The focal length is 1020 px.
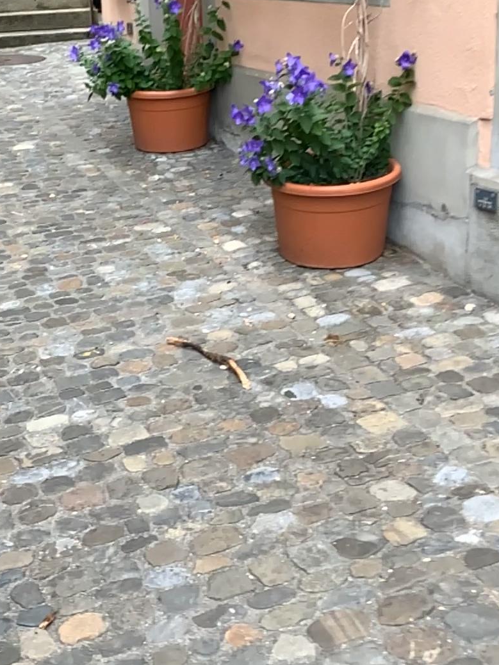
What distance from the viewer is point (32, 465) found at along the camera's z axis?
9.25 ft

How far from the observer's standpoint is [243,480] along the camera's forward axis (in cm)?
275

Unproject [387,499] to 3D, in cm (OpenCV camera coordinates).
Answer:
(35, 42, 265)

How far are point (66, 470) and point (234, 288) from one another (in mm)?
1334

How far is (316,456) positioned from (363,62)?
195cm

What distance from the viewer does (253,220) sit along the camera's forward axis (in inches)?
181

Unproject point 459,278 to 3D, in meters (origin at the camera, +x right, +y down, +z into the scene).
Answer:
(0.78, -0.20, 3.87)

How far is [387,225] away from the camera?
4305 mm

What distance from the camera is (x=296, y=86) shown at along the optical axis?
13.0ft

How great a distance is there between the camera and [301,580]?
93.0 inches

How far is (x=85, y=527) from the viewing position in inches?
101

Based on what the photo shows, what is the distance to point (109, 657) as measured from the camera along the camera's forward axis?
215cm

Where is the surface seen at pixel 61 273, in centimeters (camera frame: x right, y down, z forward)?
(-76, -24, 409)

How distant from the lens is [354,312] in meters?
3.70
